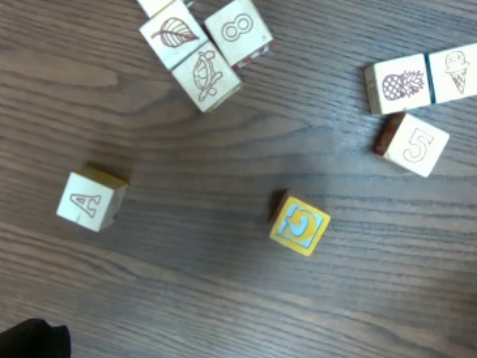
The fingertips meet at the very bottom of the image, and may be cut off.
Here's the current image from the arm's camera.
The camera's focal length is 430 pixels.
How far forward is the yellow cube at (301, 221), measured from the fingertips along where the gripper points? about 6.3 in
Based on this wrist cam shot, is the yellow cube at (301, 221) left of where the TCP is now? no
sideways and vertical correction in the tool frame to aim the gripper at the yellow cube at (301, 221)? 1.0 in to the right, 2.3 in down
